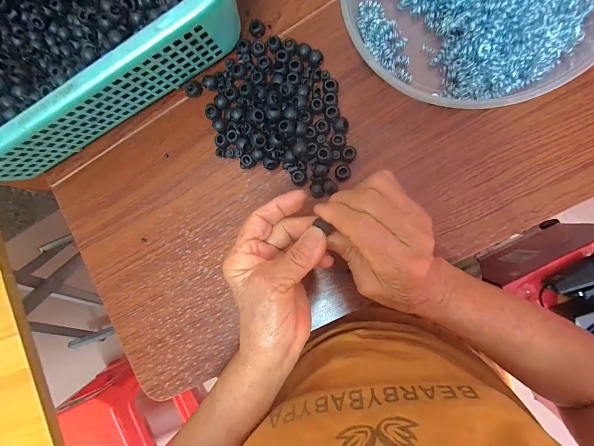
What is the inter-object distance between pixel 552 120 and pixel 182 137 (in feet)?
1.187

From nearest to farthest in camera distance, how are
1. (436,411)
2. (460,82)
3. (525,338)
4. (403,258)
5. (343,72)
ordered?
(403,258), (436,411), (525,338), (460,82), (343,72)

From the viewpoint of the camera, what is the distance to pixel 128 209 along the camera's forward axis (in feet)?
1.028

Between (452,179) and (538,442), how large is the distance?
20.0cm

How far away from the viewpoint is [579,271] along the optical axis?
36.9 centimetres

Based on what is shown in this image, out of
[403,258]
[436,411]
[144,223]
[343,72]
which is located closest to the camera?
[403,258]

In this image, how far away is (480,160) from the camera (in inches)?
10.15

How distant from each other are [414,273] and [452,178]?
13.9 centimetres

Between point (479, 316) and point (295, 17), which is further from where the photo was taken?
point (295, 17)

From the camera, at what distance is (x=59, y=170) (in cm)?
32.8

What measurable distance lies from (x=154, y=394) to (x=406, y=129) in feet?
1.292

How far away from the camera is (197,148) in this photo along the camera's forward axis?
30.1 cm

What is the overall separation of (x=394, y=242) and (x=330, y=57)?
0.208 meters

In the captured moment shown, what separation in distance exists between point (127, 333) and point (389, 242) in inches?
12.19

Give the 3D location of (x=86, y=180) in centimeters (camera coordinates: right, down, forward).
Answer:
(-24.7, -5.0, 32.2)

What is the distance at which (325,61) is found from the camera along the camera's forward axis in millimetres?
279

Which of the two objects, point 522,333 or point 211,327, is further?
point 211,327

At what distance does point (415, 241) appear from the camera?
0.588ft

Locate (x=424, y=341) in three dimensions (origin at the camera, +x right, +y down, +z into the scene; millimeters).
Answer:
(134, 125, 289)

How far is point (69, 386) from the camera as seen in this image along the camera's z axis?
80.2 centimetres

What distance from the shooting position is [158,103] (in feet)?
0.998

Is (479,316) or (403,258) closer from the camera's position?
(403,258)

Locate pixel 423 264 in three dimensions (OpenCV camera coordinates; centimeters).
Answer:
(7.9, 2.6, 17.1)
